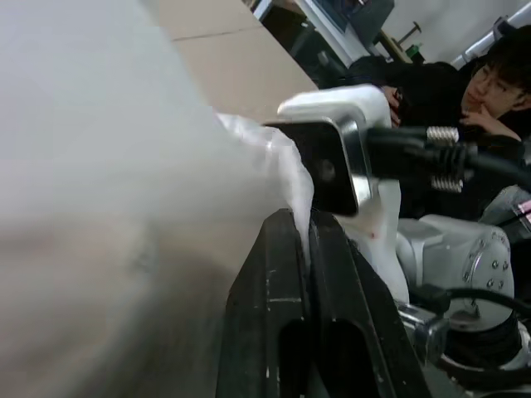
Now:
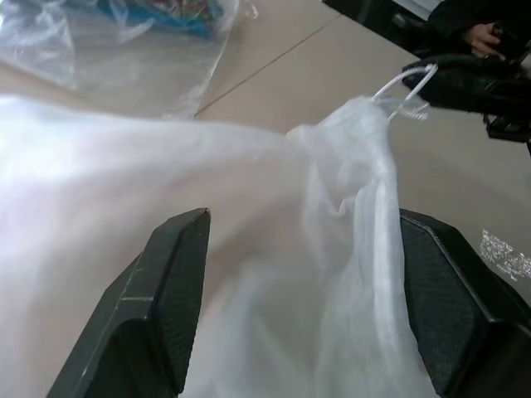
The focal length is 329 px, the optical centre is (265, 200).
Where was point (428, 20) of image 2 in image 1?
[349, 68]
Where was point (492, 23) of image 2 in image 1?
[395, 88]
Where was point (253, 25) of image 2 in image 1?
out of view
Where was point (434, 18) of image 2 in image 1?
[354, 68]
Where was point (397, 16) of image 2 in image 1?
[322, 53]
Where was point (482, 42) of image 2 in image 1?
hidden
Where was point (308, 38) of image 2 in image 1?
[216, 34]
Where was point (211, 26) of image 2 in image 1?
out of view
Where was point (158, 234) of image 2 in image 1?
on the gripper
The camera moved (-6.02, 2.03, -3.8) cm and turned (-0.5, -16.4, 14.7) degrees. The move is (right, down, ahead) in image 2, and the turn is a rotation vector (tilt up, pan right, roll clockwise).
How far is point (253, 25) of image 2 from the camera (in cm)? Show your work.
In image 1: out of view, so can't triangulate
Depth ≈ 45.7 cm
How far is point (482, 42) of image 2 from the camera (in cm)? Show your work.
In image 1: hidden, so can't triangulate
Depth ≈ 93.1 cm
